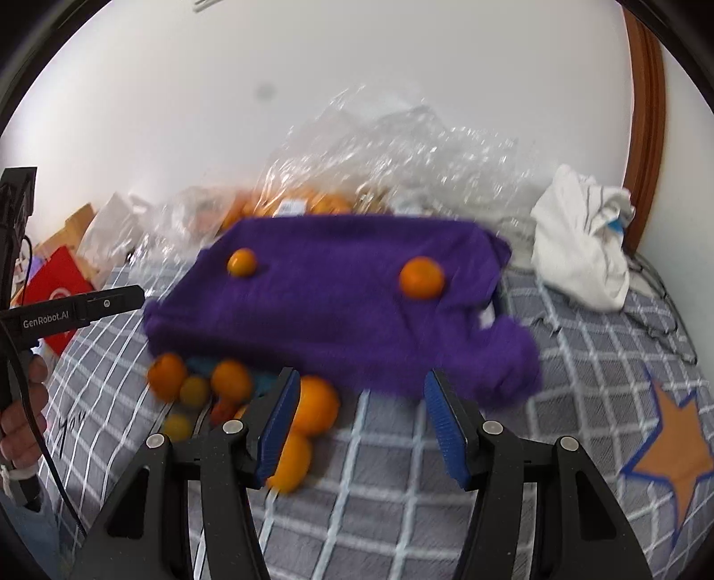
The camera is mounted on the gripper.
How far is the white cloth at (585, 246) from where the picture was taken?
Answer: 20.3 centimeters
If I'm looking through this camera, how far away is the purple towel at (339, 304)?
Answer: 26.3 centimeters
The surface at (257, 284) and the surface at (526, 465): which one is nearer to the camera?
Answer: the surface at (526, 465)
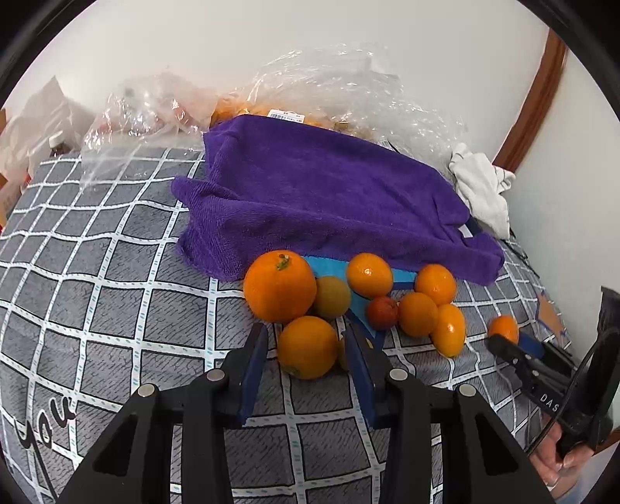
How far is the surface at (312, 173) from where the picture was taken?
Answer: 25.9 centimeters
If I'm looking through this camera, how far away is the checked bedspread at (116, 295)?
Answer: 11.5 centimeters
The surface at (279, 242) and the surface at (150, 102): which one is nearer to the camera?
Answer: the surface at (279, 242)
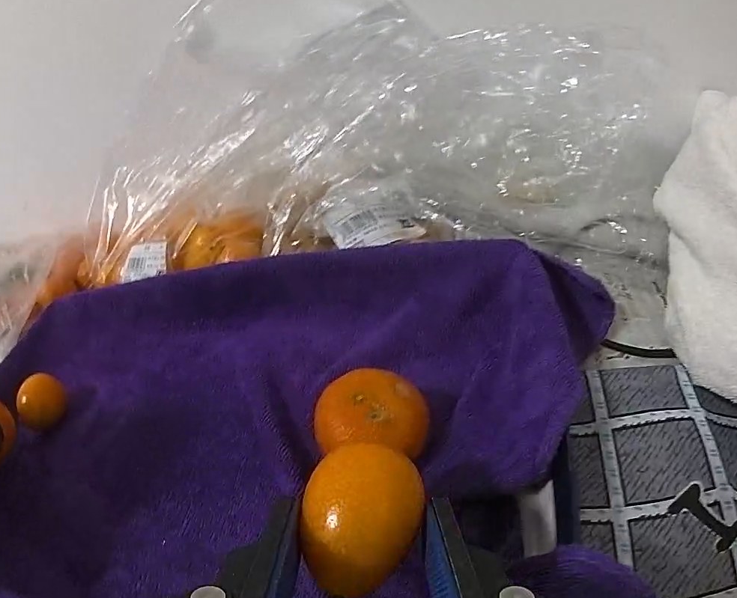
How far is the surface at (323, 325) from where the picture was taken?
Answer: 23.8 centimeters
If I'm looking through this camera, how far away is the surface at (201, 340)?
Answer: 25.7 centimeters
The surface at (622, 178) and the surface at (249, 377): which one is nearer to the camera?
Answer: the surface at (249, 377)
